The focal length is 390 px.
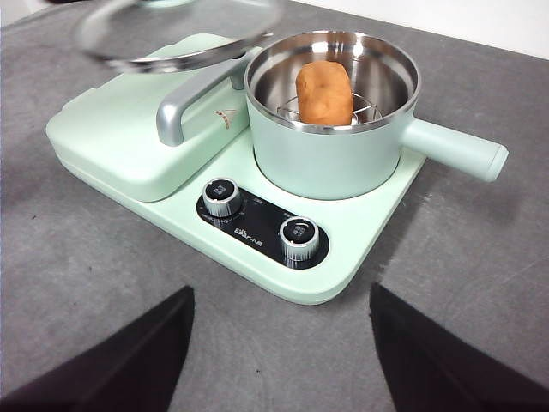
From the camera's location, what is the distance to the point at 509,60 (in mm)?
615

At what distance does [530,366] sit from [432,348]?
1.001 feet

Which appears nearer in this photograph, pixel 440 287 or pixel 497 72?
pixel 440 287

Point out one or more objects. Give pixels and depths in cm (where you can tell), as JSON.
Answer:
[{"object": "lid", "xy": [175, 27]}, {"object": "orange-brown potato", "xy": [323, 92], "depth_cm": 34.2}]

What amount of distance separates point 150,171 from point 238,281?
5.22 inches

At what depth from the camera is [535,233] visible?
39.9cm

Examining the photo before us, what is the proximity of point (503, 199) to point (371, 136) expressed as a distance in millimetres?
216

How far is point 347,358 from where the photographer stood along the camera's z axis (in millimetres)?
324

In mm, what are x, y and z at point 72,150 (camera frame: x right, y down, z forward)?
(-208, -54, 387)

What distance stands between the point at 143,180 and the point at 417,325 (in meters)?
0.31

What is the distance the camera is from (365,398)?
0.30 meters

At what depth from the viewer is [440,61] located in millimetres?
620

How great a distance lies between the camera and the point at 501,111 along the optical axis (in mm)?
532

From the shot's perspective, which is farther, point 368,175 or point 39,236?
point 39,236

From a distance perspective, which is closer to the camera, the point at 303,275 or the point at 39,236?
the point at 303,275

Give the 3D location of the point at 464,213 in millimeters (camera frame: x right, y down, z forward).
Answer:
(198, 9, 420)

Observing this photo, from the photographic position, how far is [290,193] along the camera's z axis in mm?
373

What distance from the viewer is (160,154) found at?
0.37 meters
